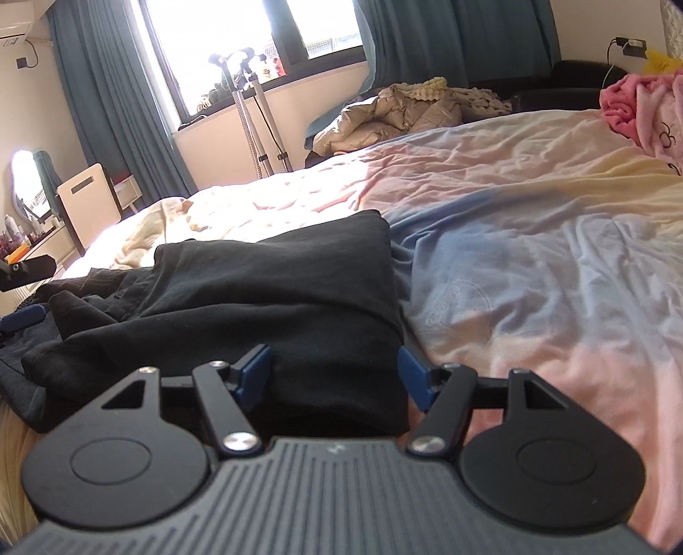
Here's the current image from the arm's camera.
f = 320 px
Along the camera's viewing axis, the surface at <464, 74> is 1.33 m out.
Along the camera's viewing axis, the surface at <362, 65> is 1.44 m out.
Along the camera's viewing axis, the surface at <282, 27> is 1.41 m out.
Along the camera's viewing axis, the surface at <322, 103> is 1.57 m out.
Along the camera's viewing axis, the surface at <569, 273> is 0.22 m out.
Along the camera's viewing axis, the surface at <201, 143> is 1.69 m out.
